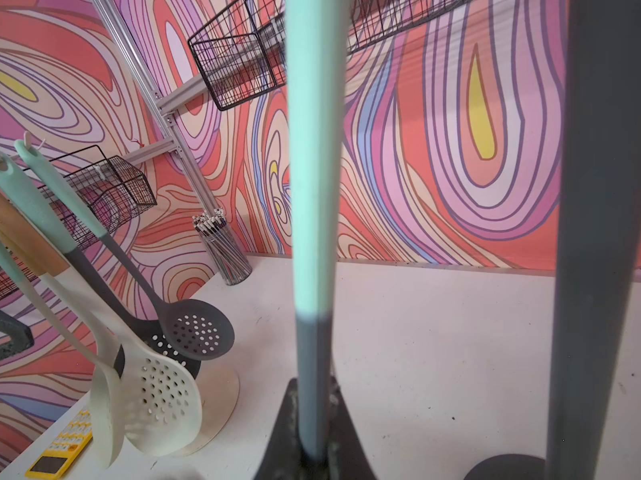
Ranking the spot at pixel (610, 340) and the spot at pixel (314, 432) by depth, the farther comes out as the spot at pixel (610, 340).
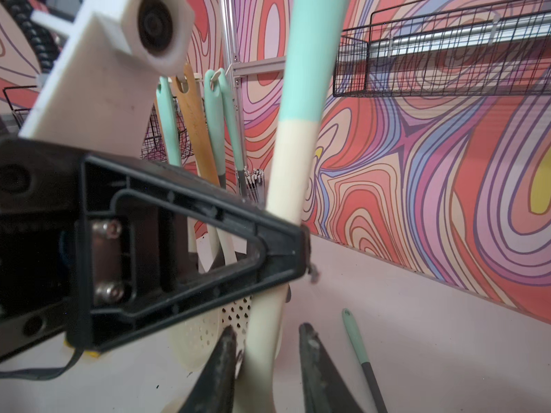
Ranking the spot at pixel (463, 309) and the spot at pixel (123, 72) by depth, the farther comes out as the spot at pixel (463, 309).
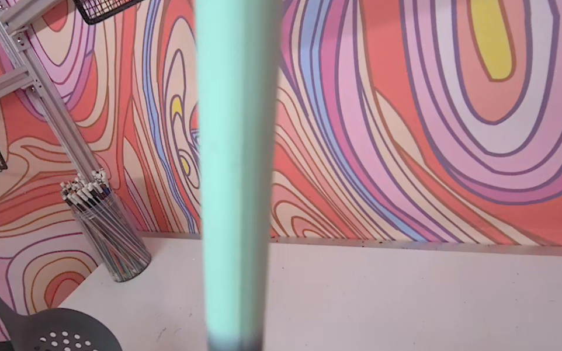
Ranking the spot at pixel (68, 10) and the spot at pixel (537, 37) by depth, the farther comes out as the spot at pixel (68, 10).
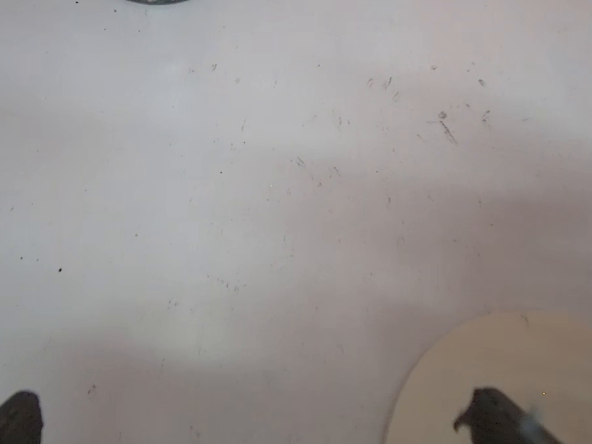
Ranking the spot at pixel (483, 358) and the spot at pixel (170, 125) by depth, the farther comes out as the spot at pixel (170, 125).
